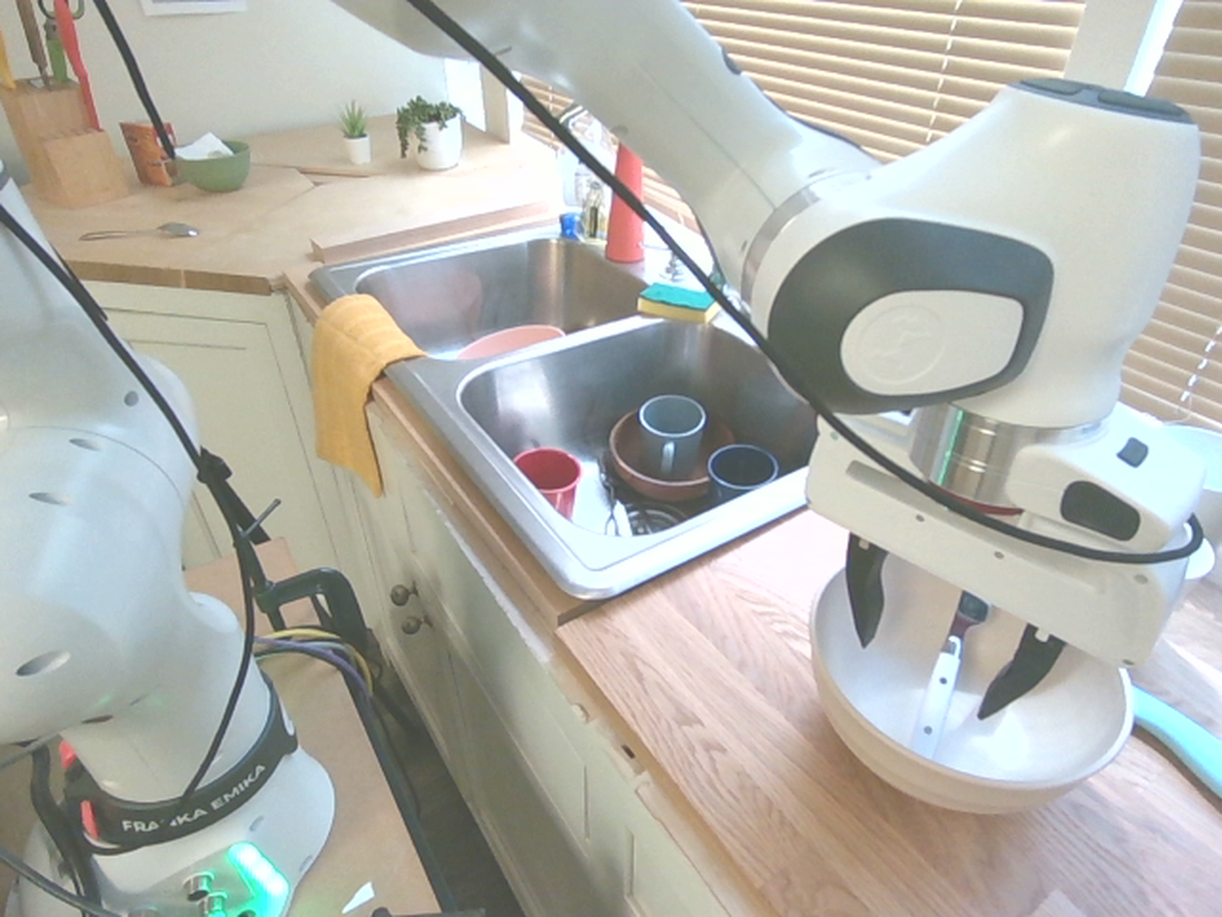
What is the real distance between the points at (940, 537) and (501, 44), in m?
0.327
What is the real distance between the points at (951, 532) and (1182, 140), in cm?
20.7
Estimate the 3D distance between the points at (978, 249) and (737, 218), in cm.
11.7
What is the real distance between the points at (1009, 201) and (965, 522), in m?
0.183
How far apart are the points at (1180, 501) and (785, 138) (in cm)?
24.0
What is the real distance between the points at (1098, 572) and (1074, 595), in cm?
1.8
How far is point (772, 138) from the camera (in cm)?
36.7
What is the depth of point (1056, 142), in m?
0.274
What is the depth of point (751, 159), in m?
0.369
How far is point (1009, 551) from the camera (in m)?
0.388
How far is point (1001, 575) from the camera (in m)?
0.397
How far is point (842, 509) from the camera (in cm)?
45.9
